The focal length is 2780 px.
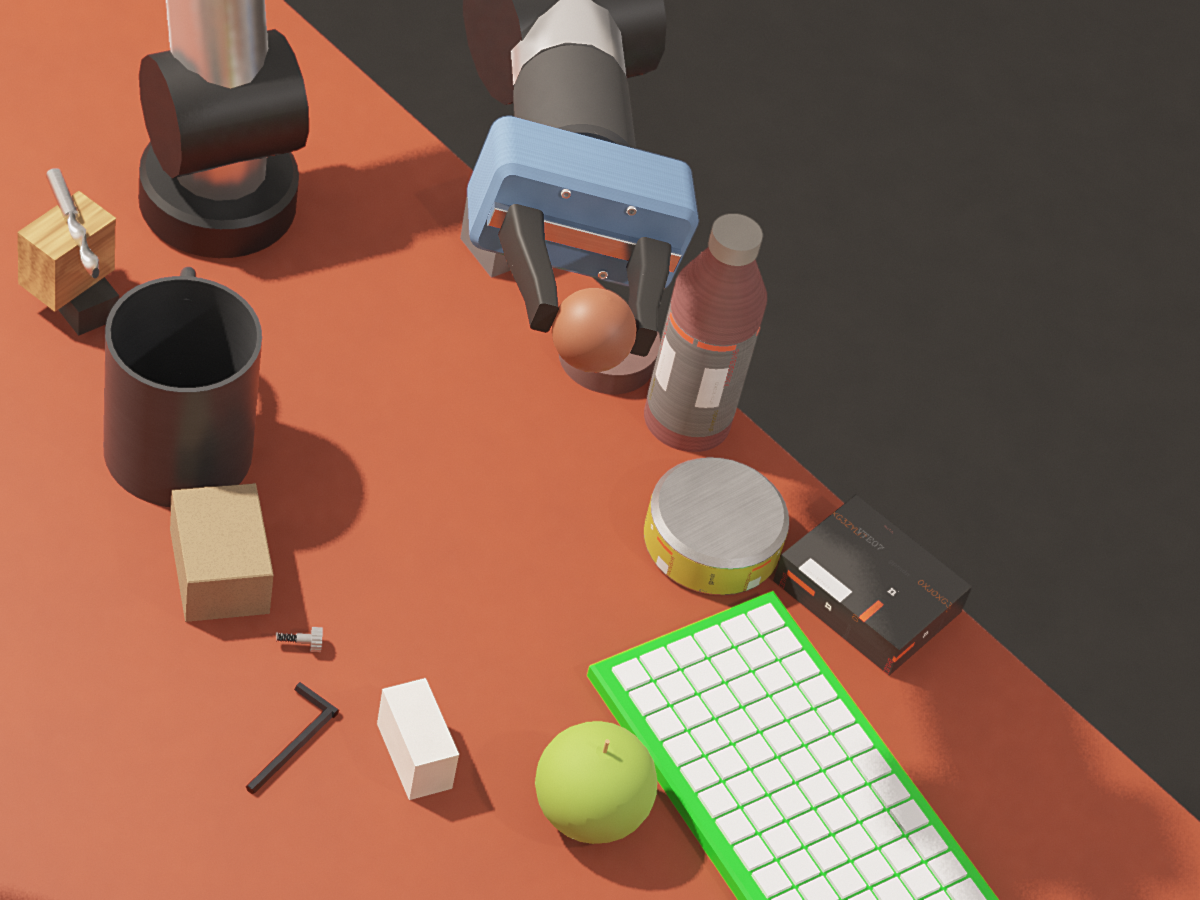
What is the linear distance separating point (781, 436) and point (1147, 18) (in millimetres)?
906

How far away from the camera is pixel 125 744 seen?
1549 mm

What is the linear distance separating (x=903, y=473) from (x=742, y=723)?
139.7cm

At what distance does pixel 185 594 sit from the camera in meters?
1.593

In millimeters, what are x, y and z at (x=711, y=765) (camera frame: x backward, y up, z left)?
(-1582, -180, -64)

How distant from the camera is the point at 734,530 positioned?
166.7 cm

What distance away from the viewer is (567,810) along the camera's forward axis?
1.515 metres

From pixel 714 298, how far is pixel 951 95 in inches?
70.33

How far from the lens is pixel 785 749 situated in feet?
5.227

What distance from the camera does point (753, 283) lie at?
1653 millimetres

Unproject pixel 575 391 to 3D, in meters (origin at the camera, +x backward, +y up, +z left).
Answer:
(-1.765, 0.037, 0.016)

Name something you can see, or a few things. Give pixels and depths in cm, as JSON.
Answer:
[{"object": "mug", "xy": [180, 353], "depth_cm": 168.3}]

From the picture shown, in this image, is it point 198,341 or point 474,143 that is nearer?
point 198,341

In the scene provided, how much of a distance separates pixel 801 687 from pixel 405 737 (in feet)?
0.794

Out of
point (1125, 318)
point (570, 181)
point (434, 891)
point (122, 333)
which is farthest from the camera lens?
point (1125, 318)

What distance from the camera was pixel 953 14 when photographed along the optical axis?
3464 millimetres

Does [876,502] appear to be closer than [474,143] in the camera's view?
Yes

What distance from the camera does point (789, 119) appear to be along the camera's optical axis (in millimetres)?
3296
